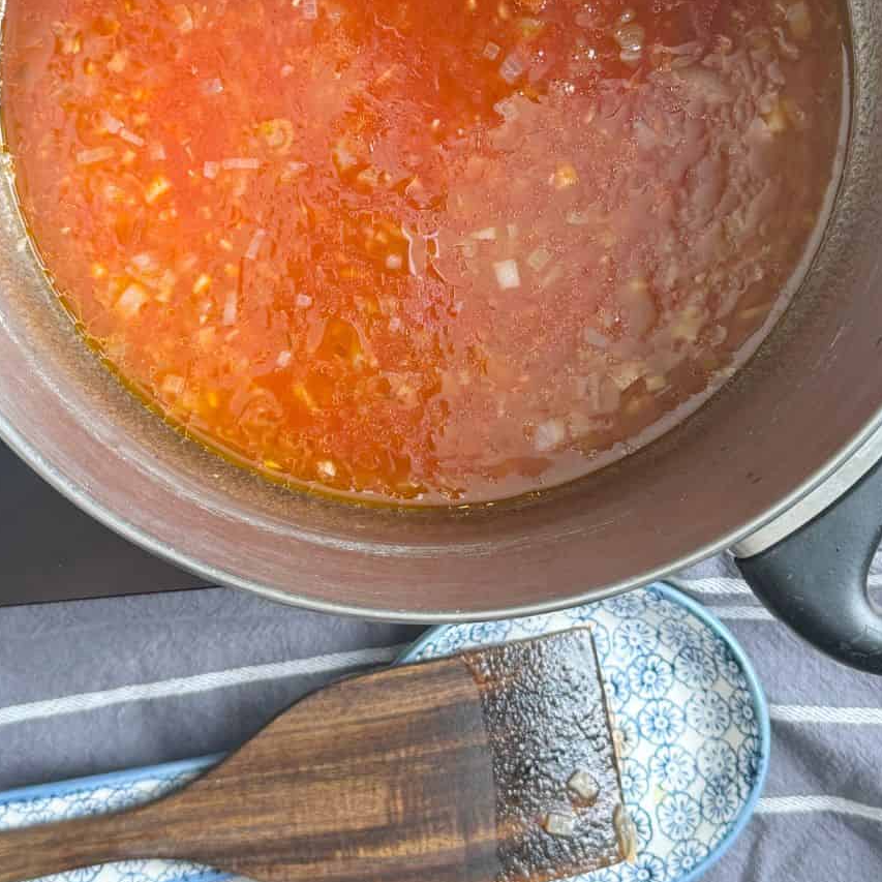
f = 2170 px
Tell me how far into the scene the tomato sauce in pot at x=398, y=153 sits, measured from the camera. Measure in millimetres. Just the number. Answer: 545
